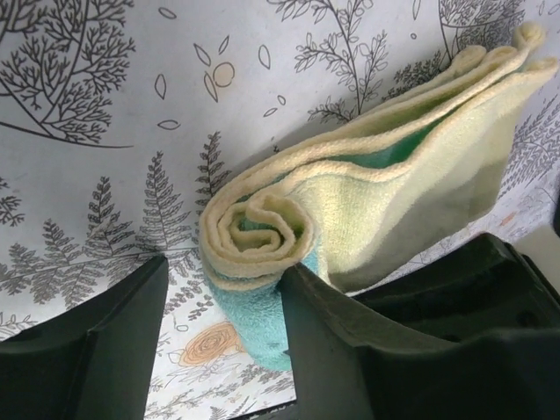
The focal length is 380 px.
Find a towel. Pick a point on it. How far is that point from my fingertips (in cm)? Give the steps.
Where the fingertips would meet: pixel (221, 262), depth ~ 14.9 cm
Towel: pixel (344, 205), depth ~ 15.8 cm
Ahead = object depth - fingertip depth = 15.8 - 14.9 = 0.9 cm
Right of the fingertips ~ 5.1 cm
Down from the fingertips ~ -2.3 cm
Straight-line distance = sqrt(ahead**2 + right**2 + down**2) = sqrt(0.9**2 + 5.1**2 + (-2.3)**2) = 5.7 cm
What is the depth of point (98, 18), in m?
0.084
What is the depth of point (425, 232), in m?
0.208
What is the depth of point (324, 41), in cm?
12.0
